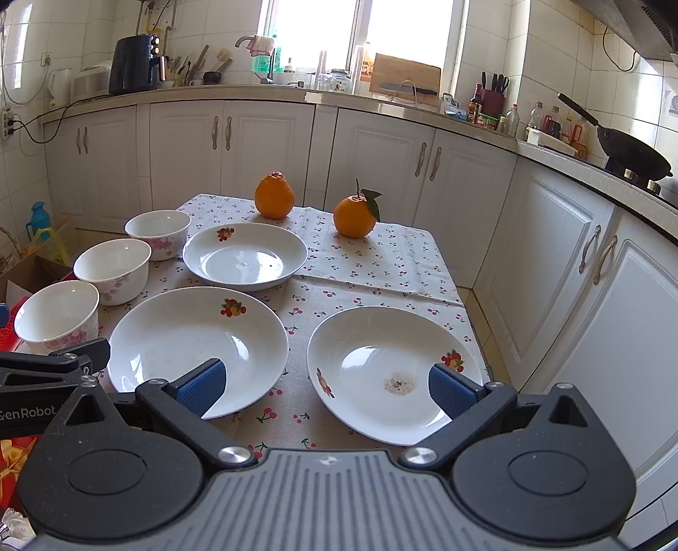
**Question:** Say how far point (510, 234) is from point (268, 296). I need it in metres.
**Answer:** Approx. 1.098m.

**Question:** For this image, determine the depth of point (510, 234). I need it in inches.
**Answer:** Approx. 43.7in.

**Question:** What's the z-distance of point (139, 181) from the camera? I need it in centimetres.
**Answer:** Approx. 125.6cm.

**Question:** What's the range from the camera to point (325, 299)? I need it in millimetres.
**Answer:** Approx. 422mm.

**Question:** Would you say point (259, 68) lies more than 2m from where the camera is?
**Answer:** No.

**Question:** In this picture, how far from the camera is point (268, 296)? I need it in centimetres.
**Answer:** Approx. 41.1cm.

